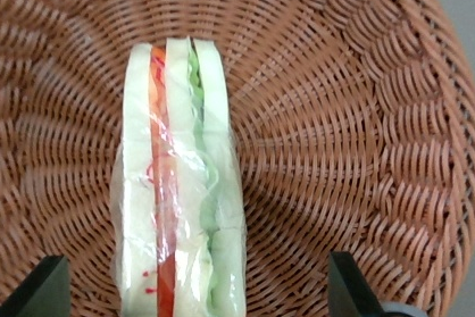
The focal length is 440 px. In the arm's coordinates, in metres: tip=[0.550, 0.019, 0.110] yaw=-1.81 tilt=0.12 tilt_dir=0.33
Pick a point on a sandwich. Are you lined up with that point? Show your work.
Sandwich: at (183, 200)
Going straight down, the gripper lands at: (198, 232)
Offset right in the picture ~ -0.007 m
Offset up in the picture ~ 0.010 m
Picture right, in the arm's axes = (cos(yaw), sin(yaw)) = (cos(-1.81), sin(-1.81)) = (-0.237, -0.972)
Picture up, in the arm's axes = (-sin(yaw), cos(yaw)) = (0.972, -0.237)
Move = offset right * picture right + offset up * picture up = -0.007 * (-0.237, -0.972) + 0.010 * (0.972, -0.237) = (0.011, 0.004) m
Target = tip + move = (0.550, 0.019) + (0.011, 0.004) = (0.561, 0.023) m
Distance to move = sqrt(0.011**2 + 0.004**2) = 0.012 m
Lined up (within 0.02 m)? 0.012 < 0.02, so yes
